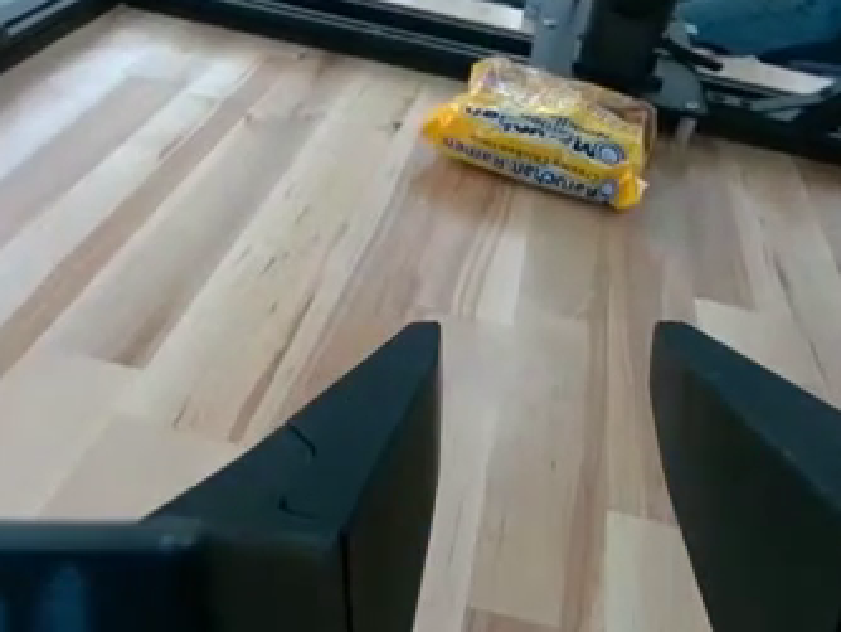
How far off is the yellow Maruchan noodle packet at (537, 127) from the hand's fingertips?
About 370 millimetres
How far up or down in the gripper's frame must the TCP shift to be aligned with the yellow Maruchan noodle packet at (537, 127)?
55 millimetres down
